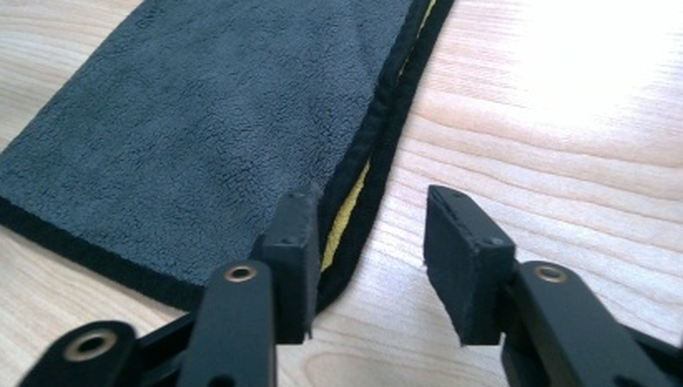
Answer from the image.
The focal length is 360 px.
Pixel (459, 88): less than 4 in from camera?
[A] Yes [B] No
B
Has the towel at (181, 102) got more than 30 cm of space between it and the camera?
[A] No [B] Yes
A
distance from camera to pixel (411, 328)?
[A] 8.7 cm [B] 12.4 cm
B
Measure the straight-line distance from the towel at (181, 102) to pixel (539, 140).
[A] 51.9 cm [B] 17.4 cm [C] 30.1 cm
B
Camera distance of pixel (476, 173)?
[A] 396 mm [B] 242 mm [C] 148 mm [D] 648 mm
C
